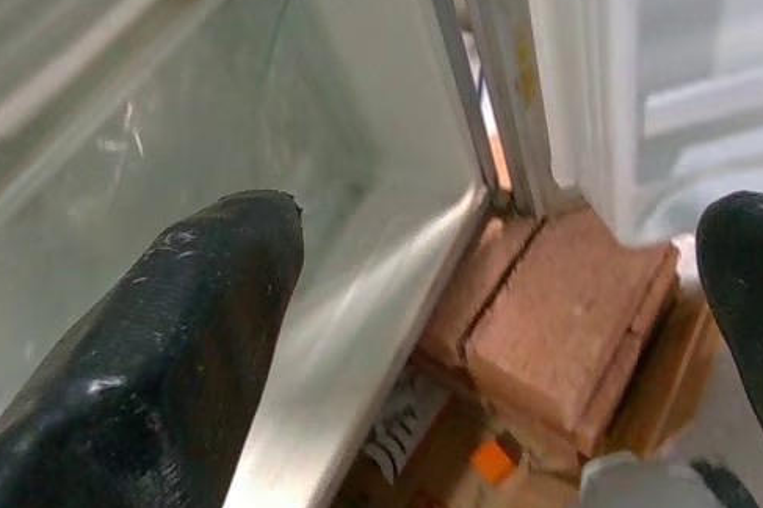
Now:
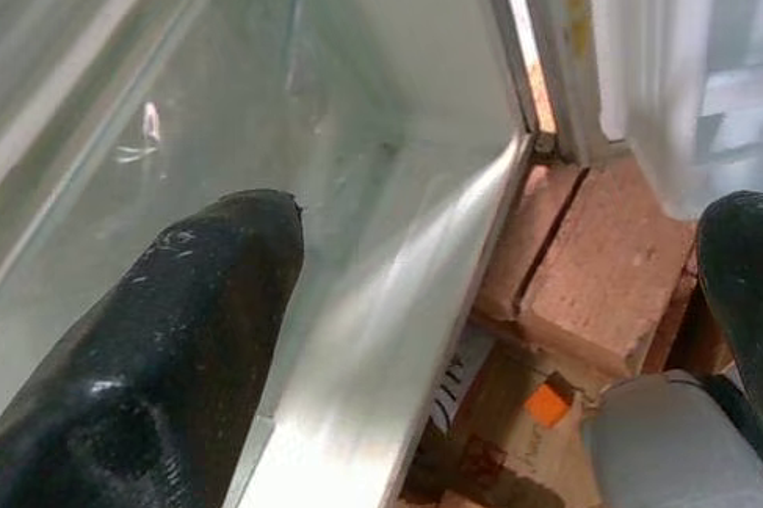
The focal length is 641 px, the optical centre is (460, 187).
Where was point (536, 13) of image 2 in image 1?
[489, 67]
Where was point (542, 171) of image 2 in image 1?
[498, 223]
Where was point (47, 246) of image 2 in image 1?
[25, 214]
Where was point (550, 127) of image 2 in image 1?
[507, 183]
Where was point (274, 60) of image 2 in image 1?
[254, 90]
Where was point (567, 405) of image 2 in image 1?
[514, 464]
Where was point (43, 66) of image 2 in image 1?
[47, 59]
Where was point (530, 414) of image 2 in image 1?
[476, 471]
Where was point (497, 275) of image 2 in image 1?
[446, 316]
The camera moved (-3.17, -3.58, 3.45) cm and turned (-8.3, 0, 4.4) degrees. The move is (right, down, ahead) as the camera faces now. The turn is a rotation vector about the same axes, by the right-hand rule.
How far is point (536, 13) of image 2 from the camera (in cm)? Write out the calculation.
Same point in image 1: (489, 67)
Lens distortion: small
Without the rotation = (489, 67) rotated by (8.3, 0, -4.4) degrees = (477, -34)
Disparity in x = 477 - 536 = -59 px
Pixels from centre = 477 - 460 = 17 px
Depth = (focal length × move right - pixels from centre × move ahead) / disparity = (641 × (-3.17) - 17 × 3.45) / (-59) = (-2031.97 - 58.65) / (-59) = -2090.62 / (-59) = 35.4 cm
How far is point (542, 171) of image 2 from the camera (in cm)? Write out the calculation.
Same point in image 1: (498, 223)
Lens distortion: small
Without the rotation = (498, 223) rotated by (8.3, 0, -4.4) degrees = (497, 127)
Disparity in x = 497 - 542 = -45 px
Pixels from centre = 497 - 460 = 37 px
Depth = (focal length × move right - pixels from centre × move ahead) / disparity = (641 × (-3.17) - 37 × 3.45) / (-45) = (-2031.97 - 127.65) / (-45) = -2159.62 / (-45) = 48.0 cm
